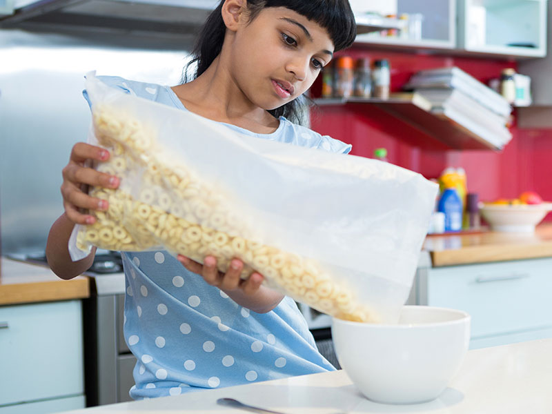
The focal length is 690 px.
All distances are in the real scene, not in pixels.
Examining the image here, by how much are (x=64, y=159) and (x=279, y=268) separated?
1527 millimetres

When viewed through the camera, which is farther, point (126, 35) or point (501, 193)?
point (501, 193)

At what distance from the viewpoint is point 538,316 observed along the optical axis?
2195 millimetres

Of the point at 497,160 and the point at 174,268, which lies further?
the point at 497,160

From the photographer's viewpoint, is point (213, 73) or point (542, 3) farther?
point (542, 3)

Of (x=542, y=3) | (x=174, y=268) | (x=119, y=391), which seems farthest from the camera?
(x=542, y=3)

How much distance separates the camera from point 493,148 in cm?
265

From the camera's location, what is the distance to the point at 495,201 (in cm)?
280

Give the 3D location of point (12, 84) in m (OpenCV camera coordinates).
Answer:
(-0.75, -0.35, 1.98)

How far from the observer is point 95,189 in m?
0.69

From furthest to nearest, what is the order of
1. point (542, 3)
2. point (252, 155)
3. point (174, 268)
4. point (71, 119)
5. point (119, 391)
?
point (542, 3)
point (71, 119)
point (119, 391)
point (174, 268)
point (252, 155)

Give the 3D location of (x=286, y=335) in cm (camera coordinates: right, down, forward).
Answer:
(2, 19, 105)

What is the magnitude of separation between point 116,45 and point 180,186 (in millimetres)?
1575

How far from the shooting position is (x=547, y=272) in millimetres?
2205

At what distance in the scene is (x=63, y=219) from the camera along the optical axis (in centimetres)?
92

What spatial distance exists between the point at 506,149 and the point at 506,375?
2437 mm

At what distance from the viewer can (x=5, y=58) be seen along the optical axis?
196 cm

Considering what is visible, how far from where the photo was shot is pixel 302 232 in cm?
64

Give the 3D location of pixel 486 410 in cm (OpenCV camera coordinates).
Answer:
(19, 18, 63)

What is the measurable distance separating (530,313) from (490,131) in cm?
77

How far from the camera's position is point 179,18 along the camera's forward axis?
6.64ft

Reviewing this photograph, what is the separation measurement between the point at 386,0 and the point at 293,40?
124 cm

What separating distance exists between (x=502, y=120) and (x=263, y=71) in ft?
6.12
